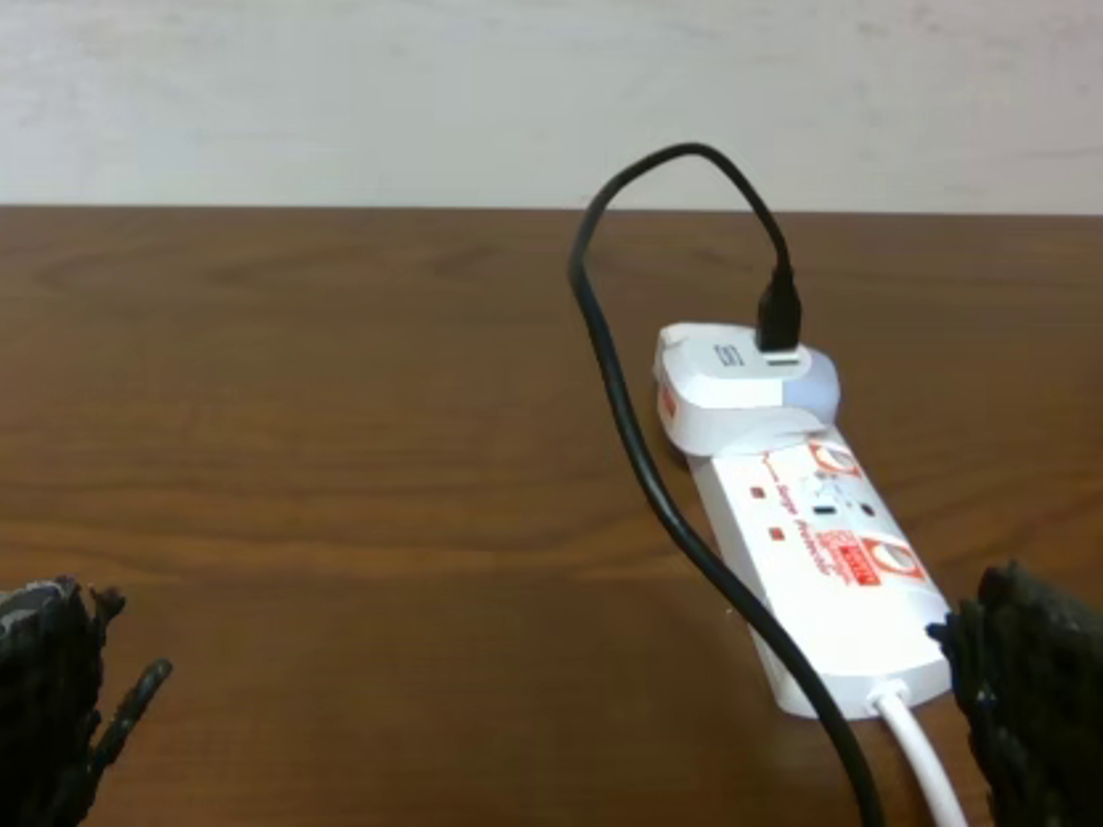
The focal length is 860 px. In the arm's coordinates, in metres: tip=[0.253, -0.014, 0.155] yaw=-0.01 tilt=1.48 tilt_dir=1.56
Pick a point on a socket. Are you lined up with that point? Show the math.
Socket: pixel (828, 557)
Where the gripper would land if lowered vertically: below the picture
Gap right in the picture: about 0.108 m
Gap up in the picture: about 0.157 m
Picture right, in the arm's axes = (cos(yaw), sin(yaw)) = (cos(-0.01), sin(-0.01)) = (1.000, -0.010)
Picture up, in the arm's axes = (-sin(yaw), cos(yaw)) = (0.010, 1.000)
Move = gap right * picture right + gap up * picture up = 0.108 * (1.000, -0.010) + 0.157 * (0.010, 1.000) = (0.110, 0.156) m
New position = tip + move = (0.253, -0.014) + (0.110, 0.156) = (0.363, 0.142) m
Length of the move = sqrt(0.110^2 + 0.156^2) = 0.191 m
Lined up (within 0.02 m)? 0.191 >= 0.02, so no
